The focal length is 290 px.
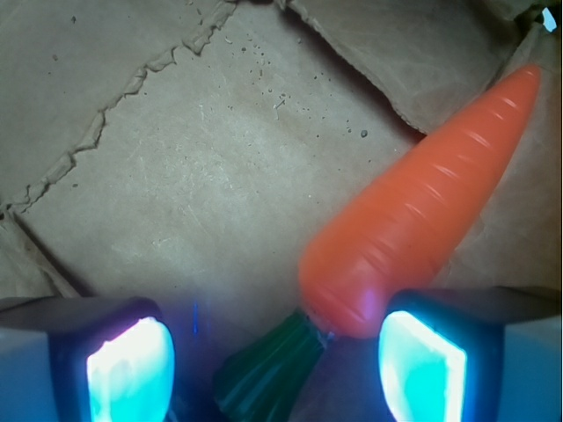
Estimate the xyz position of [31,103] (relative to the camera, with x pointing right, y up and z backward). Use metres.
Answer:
(-0.075, 0.035, -0.084)

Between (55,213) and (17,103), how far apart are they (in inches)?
1.54

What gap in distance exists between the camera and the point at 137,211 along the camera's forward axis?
8.4 centimetres

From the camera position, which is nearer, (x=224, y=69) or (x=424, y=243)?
(x=424, y=243)

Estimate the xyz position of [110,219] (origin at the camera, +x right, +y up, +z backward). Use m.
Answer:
(-0.046, -0.001, -0.083)

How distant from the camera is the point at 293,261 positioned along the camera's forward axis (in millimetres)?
86

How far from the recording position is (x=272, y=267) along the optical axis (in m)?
0.086

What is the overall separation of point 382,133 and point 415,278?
0.047 m

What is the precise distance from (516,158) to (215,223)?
8.8 cm

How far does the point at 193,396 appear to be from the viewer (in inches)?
3.13

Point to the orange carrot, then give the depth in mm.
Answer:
[422,211], 69 mm

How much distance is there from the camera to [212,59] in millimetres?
90

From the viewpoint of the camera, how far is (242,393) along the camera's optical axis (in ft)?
0.230

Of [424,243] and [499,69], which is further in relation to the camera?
[499,69]

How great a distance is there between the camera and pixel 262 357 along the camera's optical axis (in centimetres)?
7.3

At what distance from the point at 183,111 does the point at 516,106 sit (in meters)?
0.095

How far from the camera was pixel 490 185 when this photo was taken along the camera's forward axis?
71 millimetres
